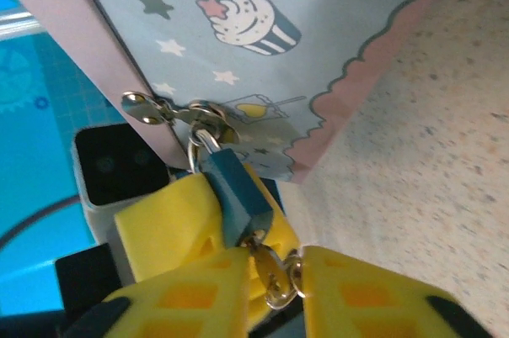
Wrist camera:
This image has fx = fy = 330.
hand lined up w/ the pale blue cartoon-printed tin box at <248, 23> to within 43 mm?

no

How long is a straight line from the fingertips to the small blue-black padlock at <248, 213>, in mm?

20 mm

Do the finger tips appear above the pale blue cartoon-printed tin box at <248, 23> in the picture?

no

